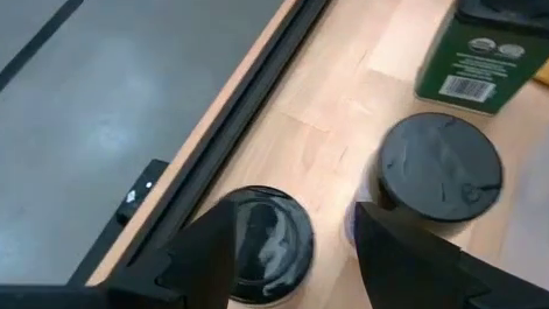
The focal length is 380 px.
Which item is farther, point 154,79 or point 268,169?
point 154,79

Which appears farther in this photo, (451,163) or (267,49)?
(267,49)

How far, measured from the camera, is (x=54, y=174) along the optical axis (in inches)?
48.13

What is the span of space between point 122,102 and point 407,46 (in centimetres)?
123.0

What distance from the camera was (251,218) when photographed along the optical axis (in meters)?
0.143

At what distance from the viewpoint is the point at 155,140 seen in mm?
1267

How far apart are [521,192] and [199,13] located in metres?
1.478

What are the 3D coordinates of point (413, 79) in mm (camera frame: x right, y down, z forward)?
(105, -57, 294)

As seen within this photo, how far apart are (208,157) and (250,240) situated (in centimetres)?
12.5

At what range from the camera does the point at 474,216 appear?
135 millimetres

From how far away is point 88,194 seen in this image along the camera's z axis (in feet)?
3.898

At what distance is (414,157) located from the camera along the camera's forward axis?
0.144m

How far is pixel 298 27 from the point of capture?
30.1 cm

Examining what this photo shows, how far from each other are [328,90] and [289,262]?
0.183 metres

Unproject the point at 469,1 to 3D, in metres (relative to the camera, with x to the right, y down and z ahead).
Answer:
(0.108, -0.085, 0.217)

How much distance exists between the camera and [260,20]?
1.482m

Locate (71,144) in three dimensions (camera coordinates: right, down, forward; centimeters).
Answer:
(-71.0, -3.7, 127.3)

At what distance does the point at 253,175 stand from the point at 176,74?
121.6 centimetres

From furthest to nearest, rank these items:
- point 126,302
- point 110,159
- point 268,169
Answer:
point 110,159
point 268,169
point 126,302

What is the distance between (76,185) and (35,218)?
15.8 centimetres

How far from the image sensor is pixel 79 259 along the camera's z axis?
1.097 metres

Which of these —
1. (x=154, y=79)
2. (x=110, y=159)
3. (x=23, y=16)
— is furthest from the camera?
(x=23, y=16)

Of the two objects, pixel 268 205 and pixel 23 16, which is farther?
pixel 23 16
